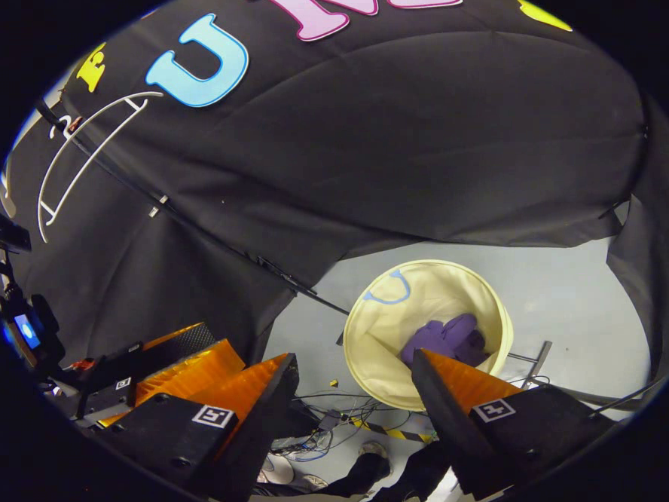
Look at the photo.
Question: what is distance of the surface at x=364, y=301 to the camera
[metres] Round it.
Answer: 0.58 metres

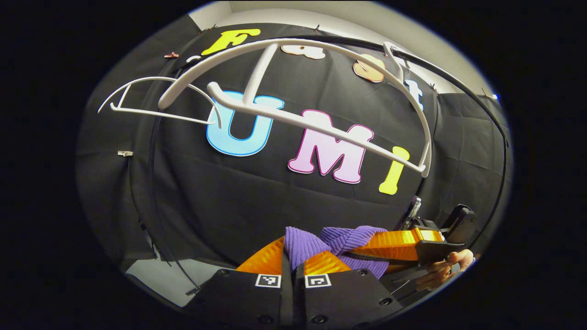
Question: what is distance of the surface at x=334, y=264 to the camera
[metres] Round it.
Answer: 0.08 metres

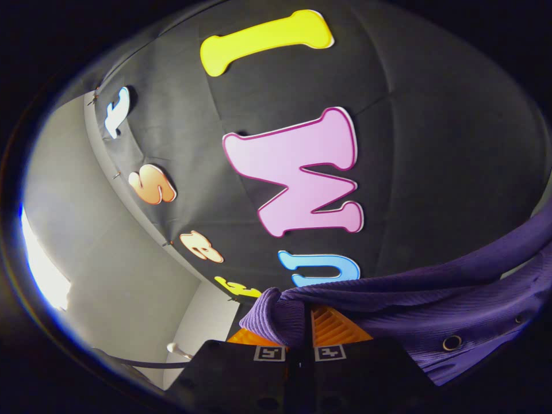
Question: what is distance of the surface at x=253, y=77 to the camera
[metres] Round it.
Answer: 0.28 metres

